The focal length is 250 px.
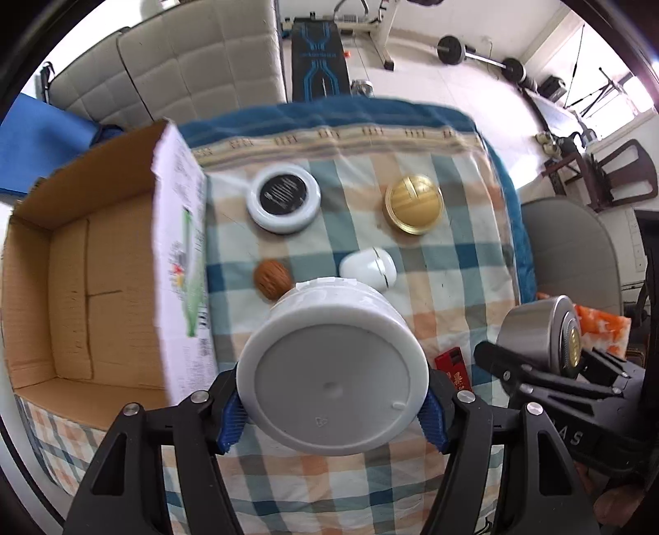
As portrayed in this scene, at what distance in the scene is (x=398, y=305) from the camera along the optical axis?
248mm

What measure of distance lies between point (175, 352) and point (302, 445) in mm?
110

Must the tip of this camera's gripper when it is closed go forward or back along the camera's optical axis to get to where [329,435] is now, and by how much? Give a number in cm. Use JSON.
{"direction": "back", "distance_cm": 4.4}

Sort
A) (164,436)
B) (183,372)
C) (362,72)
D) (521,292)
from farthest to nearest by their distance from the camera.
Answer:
(362,72)
(521,292)
(183,372)
(164,436)

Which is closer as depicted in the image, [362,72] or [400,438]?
[400,438]

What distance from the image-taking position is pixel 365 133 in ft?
0.825

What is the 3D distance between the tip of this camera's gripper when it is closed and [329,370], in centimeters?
4.9

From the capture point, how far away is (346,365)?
8.2 centimetres

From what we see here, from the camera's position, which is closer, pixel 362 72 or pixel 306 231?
pixel 306 231

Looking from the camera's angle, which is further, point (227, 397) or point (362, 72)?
point (362, 72)

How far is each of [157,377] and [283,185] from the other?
245 millimetres

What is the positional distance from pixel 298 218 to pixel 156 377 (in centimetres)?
23.1

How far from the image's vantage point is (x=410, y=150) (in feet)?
0.825

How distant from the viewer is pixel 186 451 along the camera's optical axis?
0.051 m

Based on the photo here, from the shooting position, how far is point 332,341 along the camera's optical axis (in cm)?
8.0

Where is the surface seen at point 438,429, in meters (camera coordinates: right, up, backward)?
(0.037, -0.051, -0.070)

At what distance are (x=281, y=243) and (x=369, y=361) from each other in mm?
188

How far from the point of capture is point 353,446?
3.43 inches

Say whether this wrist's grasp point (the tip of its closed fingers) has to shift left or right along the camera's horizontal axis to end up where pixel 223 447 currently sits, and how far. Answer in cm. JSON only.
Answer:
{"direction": "left", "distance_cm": 3.4}

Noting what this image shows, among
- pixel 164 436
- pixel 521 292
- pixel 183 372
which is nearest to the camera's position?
pixel 164 436

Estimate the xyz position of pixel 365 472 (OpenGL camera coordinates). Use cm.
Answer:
(3.8, -21.7, -22.1)

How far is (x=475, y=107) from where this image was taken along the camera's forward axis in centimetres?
121.7

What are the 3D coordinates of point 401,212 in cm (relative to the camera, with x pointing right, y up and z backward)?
(7.0, 6.7, -24.0)

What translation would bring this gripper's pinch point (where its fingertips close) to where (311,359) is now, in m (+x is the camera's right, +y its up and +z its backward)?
(-0.006, 0.008, 0.049)

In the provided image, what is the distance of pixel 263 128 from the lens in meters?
0.250

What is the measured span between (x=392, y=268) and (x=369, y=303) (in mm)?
164

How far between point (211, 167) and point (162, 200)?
12.8cm
